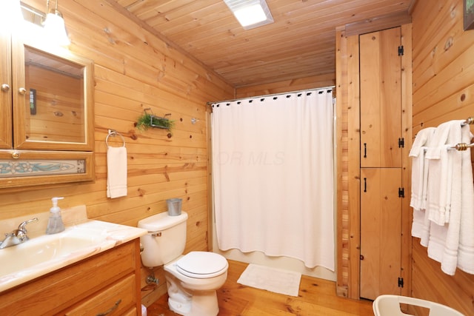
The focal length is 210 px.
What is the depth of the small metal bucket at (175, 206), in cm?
192.7
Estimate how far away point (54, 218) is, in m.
1.17
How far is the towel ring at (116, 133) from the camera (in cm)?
156.3
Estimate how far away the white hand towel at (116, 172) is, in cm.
155.1
